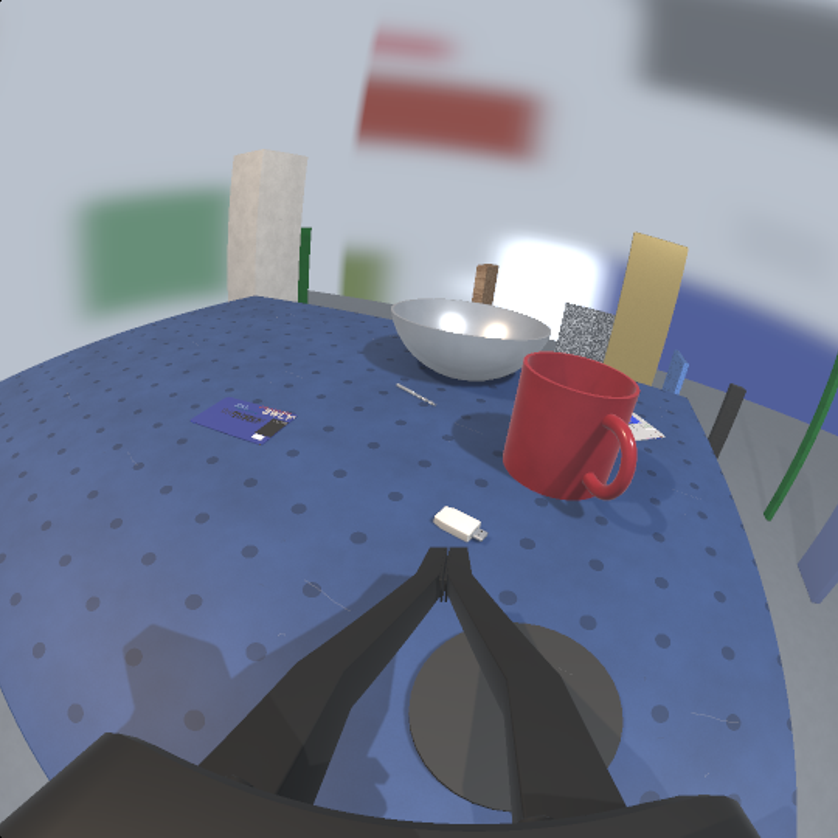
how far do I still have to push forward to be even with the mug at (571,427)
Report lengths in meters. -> About 0.087 meters
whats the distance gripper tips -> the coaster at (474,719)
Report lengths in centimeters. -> About 7.0 centimeters
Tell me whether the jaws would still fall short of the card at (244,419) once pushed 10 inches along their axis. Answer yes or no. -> No
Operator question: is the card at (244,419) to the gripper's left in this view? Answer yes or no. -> Yes
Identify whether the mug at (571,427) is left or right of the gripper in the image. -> Right
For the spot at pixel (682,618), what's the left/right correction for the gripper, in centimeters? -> Right by 12.9 centimeters
